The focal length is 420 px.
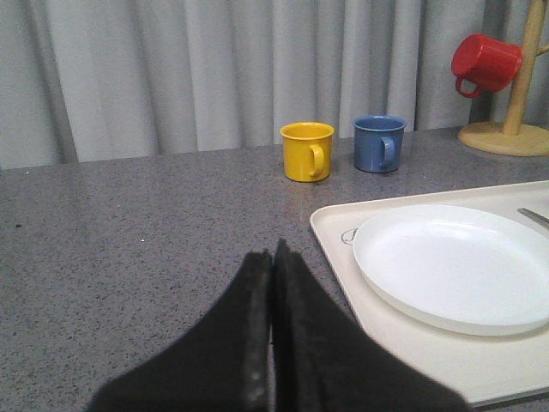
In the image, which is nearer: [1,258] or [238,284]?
[238,284]

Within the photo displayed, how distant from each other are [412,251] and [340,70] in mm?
413

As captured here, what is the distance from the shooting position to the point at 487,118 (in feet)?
2.691

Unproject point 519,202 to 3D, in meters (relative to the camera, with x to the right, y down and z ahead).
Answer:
(0.291, 0.019, 0.506)

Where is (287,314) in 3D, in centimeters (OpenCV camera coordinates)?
(0.2, 2.6, 8.4)

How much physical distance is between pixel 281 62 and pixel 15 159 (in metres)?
0.460

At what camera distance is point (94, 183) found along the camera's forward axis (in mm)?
619

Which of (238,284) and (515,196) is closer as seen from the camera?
(238,284)

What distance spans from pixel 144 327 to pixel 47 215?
0.274 metres

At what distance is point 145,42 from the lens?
0.668m

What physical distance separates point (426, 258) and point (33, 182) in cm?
55.9

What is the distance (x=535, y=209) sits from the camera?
19.28 inches

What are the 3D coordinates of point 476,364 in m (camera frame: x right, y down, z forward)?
(0.140, 0.123, 0.295)

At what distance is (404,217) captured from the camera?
18.17 inches

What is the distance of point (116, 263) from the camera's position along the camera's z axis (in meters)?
0.428

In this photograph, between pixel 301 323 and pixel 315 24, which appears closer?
pixel 301 323

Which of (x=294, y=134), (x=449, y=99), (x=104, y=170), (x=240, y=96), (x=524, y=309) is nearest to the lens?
(x=524, y=309)

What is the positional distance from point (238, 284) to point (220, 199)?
463mm

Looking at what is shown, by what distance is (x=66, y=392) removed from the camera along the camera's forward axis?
0.949 feet

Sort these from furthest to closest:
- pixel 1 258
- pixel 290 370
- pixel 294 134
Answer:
1. pixel 294 134
2. pixel 1 258
3. pixel 290 370

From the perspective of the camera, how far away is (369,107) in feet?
2.526

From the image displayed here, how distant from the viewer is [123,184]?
2.007ft

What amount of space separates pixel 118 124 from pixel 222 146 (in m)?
0.173
